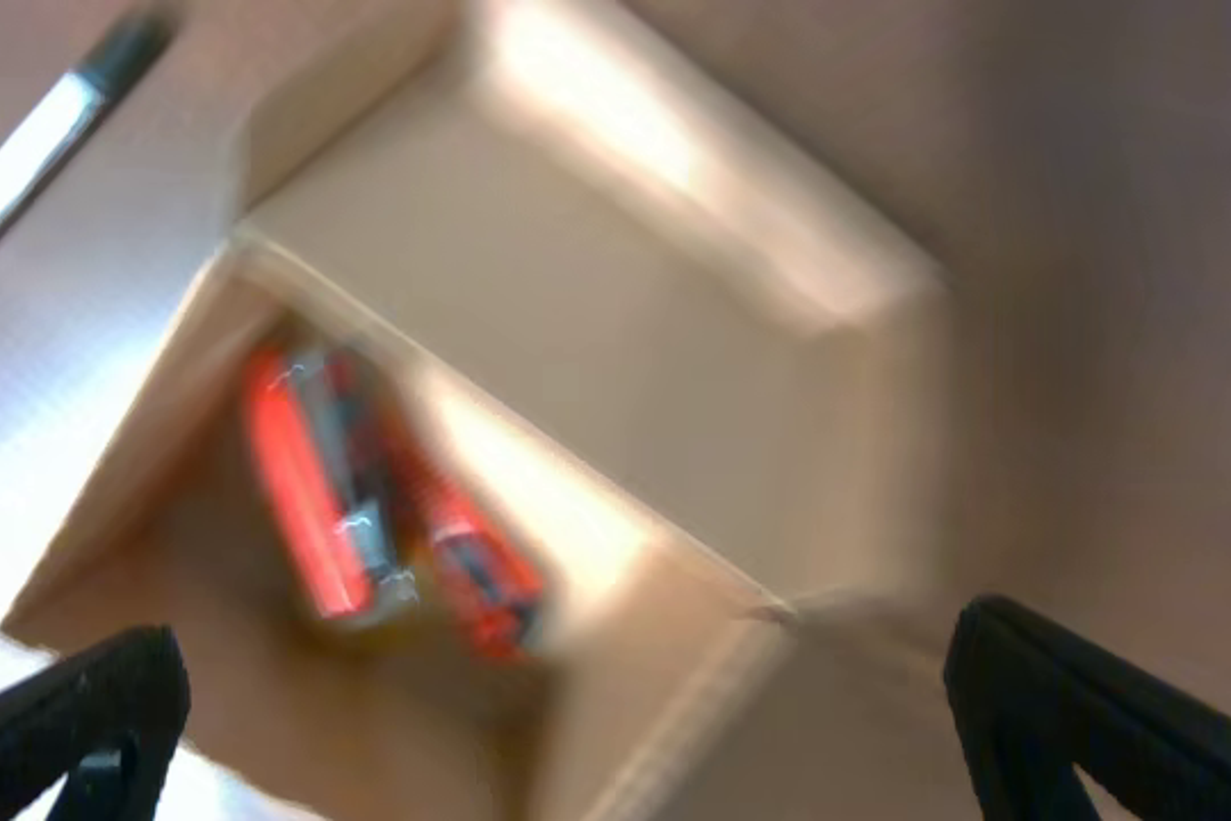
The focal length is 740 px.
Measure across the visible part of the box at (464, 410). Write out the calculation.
True span ≈ 20.4 cm
Endpoints: (197, 282), (854, 599)
Span in the image = √((854 - 197)² + (599 - 282)²) = 729 px
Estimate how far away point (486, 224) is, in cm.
23.1
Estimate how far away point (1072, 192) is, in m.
0.296
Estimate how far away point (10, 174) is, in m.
0.276
